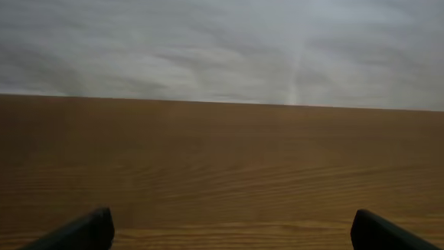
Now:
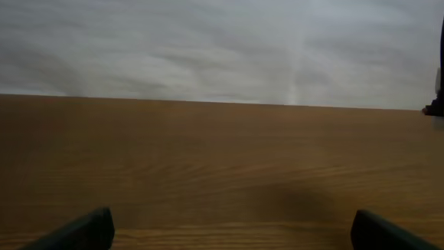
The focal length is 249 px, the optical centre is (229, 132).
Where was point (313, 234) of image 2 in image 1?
[313, 234]
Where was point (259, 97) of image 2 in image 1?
[258, 97]
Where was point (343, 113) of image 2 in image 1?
[343, 113]
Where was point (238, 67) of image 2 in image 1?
[238, 67]
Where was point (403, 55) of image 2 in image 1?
[402, 55]
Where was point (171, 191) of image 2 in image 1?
[170, 191]
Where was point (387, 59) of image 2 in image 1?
[387, 59]
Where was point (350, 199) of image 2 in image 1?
[351, 198]
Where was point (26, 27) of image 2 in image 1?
[25, 27]
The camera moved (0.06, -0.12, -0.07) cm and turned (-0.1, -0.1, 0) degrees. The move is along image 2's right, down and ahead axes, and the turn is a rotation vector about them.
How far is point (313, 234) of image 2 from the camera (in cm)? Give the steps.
Match in image 1: (313, 234)
Lens distortion: small
With the camera's turn undone = (313, 234) rotated by (0.1, 0.1, 0) degrees = (313, 234)
Disparity in x = 313 − 313 = 0 px, too small to triangulate
Depth by eye ≈ 31.0 cm
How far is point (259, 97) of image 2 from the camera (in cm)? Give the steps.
Match in image 1: (258, 97)
Lens distortion: small
With the camera's turn undone = (258, 97) rotated by (0.1, 0.1, 0) degrees = (258, 97)
Disparity in x = 258 − 259 = -1 px, too small to triangulate
Depth by eye ≈ 65.9 cm
